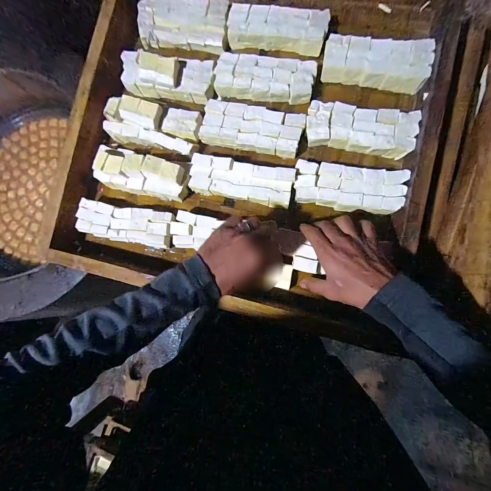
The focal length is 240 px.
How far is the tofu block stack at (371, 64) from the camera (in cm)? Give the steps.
Edges: (322, 62), (432, 67)
Actual size ~ 18.3 cm
Size in the image = sqrt((432 - 322)**2 + (67 - 62)**2) = 110 px
Distance from the camera = focal length * actual size / size in the image = 240 * 18.3 / 110 = 39.9 cm
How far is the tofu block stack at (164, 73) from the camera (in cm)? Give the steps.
Edges: (121, 74), (213, 87)
Actual size ~ 16.9 cm
Size in the image = sqrt((213 - 121)**2 + (87 - 74)**2) = 93 px
Distance from the camera = focal length * actual size / size in the image = 240 * 16.9 / 93 = 43.6 cm
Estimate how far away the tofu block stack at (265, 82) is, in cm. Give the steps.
Edges: (213, 74), (313, 84)
Actual size ~ 17.5 cm
Size in the image = sqrt((313 - 213)**2 + (84 - 74)**2) = 100 px
Distance from the camera = focal length * actual size / size in the image = 240 * 17.5 / 100 = 42.0 cm
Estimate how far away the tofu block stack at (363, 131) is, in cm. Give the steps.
Edges: (305, 124), (417, 136)
Actual size ~ 18.3 cm
Size in the image = sqrt((417 - 305)**2 + (136 - 124)**2) = 113 px
Distance from the camera = focal length * actual size / size in the image = 240 * 18.3 / 113 = 38.9 cm
